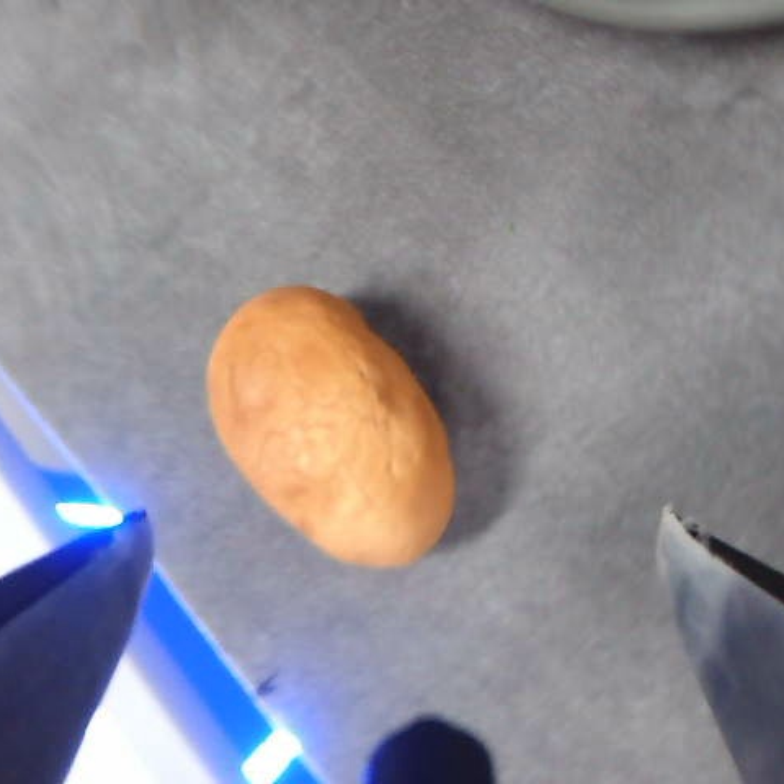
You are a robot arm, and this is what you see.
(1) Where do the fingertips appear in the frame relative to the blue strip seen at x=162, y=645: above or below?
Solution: Above.
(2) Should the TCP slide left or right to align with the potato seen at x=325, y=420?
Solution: Left.
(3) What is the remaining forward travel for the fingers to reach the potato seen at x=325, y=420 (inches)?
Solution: Approximately 3.3 in.
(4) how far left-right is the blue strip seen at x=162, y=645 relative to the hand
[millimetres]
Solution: Left by 30 mm.
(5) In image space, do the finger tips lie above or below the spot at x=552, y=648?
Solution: Above.
